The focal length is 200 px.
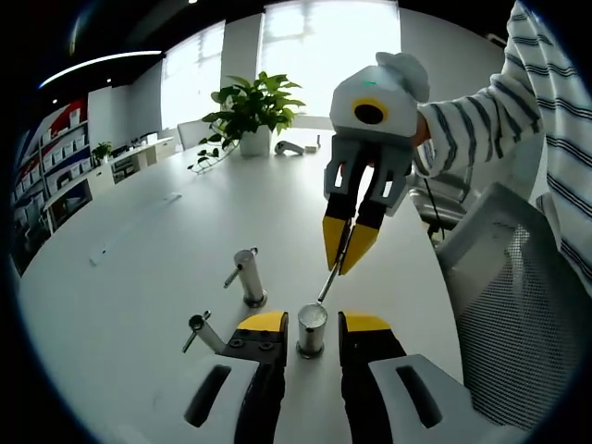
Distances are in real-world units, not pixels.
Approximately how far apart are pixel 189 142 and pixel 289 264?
152.1 centimetres

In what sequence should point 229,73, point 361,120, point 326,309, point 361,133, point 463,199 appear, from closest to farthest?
point 361,120 < point 361,133 < point 326,309 < point 463,199 < point 229,73

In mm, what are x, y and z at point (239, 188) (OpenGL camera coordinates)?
(-175, 94, -461)

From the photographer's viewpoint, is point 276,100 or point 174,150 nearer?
point 276,100

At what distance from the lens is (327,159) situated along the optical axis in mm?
722

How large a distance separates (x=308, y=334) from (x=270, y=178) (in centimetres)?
46.4

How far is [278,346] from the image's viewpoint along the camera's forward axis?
2.97 inches

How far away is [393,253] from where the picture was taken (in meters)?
0.276

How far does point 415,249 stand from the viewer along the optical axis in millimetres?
286

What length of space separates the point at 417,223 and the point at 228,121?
0.692 m

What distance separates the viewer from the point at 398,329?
17.1 centimetres

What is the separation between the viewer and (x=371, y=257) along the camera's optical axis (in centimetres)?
27.0

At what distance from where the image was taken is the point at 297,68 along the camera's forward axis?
1830mm

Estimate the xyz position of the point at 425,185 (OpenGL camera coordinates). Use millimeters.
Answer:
(831, 290, -1203)

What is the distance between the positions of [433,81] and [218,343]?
2.688 meters

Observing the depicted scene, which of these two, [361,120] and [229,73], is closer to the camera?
[361,120]

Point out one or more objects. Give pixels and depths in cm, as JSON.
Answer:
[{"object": "potted plant", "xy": [251, 103], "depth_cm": 61.1}]

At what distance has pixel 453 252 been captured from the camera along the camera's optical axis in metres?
0.250
